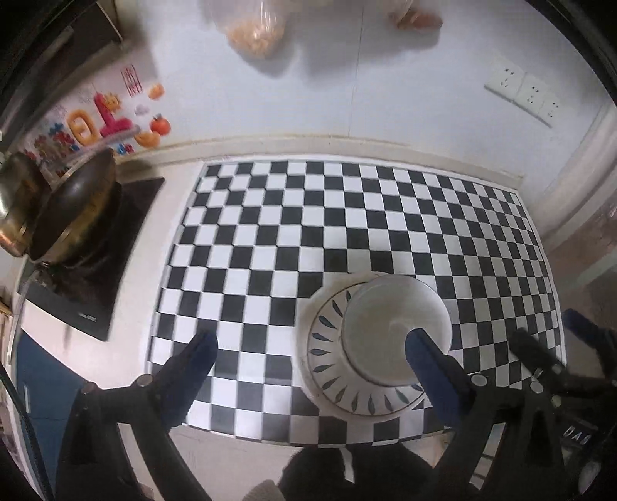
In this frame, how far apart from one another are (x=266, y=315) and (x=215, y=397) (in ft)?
0.557

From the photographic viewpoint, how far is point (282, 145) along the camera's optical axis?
21.80 inches

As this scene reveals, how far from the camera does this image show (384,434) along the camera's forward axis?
284 millimetres

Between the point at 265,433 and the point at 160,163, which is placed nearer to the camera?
the point at 265,433

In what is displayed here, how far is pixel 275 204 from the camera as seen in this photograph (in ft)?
1.617

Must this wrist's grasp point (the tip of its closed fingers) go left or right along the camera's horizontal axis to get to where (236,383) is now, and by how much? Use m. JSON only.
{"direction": "left", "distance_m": 0.118}

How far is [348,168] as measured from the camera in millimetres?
539

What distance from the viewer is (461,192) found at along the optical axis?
19.96 inches

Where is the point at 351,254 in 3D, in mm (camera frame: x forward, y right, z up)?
(440, 79, 13)

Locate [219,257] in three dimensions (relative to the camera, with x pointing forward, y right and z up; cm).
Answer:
(43.8, -17.4, 0.8)

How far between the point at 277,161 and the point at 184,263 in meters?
0.331

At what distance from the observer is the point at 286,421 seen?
1.019 ft

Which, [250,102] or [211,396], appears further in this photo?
[250,102]

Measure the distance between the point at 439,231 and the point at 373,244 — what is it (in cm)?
16.1

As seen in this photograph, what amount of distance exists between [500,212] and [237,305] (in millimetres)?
702

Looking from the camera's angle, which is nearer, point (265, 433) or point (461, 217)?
point (265, 433)

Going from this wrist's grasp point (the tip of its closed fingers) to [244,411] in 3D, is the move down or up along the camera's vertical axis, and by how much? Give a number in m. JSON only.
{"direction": "down", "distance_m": 0.205}

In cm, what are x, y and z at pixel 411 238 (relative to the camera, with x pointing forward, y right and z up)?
(44.9, 20.7, 4.8)

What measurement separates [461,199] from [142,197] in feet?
2.772

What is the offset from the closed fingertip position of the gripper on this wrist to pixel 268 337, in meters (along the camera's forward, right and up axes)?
(0.244, -0.068, -0.091)

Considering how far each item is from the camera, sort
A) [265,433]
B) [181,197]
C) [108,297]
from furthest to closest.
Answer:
[181,197] > [108,297] > [265,433]

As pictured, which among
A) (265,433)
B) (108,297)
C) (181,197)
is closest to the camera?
(265,433)

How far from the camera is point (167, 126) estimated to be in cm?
48.3

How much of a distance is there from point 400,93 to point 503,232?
0.431 metres

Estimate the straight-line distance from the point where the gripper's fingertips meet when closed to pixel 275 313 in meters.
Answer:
0.274

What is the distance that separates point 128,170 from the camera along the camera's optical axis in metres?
0.569

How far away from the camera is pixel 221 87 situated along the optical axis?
40.5cm
